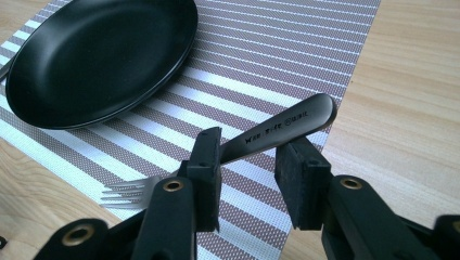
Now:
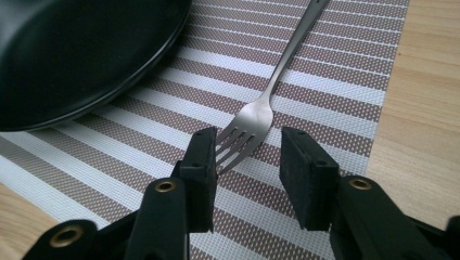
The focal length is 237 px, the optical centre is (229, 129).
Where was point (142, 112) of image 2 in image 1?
[154, 118]
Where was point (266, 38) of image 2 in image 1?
[253, 63]
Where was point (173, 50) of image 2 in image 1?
[180, 69]
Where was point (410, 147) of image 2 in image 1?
[348, 153]
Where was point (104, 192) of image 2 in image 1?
[124, 177]
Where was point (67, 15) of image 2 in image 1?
[96, 36]
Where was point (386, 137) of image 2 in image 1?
[333, 144]
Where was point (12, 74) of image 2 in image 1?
[53, 83]
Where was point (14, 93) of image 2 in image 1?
[56, 99]
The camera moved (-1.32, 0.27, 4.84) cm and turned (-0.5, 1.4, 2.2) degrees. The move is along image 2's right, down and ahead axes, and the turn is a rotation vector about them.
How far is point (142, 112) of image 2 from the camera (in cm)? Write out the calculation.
Match in image 1: (154, 118)
Lens distortion: small
Without the rotation = (154, 118) rotated by (0.5, -1.4, -2.2) degrees = (147, 119)
Disparity in y = 119 - 112 = 7 px, too small to triangulate
Depth by eye ≈ 17.0 cm
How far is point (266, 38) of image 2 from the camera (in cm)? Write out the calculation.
Match in image 1: (253, 63)
Lens distortion: small
Without the rotation = (253, 63) rotated by (0.5, -1.4, -2.2) degrees = (245, 60)
Disparity in y = 60 - 38 = 22 px
Pixels from centre = 60 - 129 = -69 px
Depth = (focal length · move down - pixels from centre · move ahead) / disparity = (237 · 0.27 - (-69) · 4.84) / 22 = (63.99 - (-333.96)) / 22 = 397.95 / 22 = 18.1 cm
